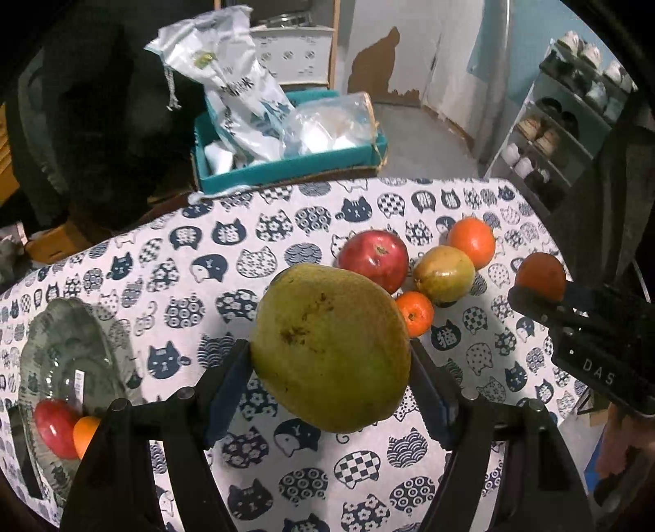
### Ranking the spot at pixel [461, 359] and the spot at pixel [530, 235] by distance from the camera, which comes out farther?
spot at pixel [530, 235]

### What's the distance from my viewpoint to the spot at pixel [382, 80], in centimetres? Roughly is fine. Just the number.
122

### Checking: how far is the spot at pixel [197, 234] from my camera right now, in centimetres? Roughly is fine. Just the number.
25

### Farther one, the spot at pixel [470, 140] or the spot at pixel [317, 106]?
spot at pixel [470, 140]

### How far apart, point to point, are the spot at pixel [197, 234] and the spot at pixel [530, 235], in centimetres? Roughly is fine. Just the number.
50

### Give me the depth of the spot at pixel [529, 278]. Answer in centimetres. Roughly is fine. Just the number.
13

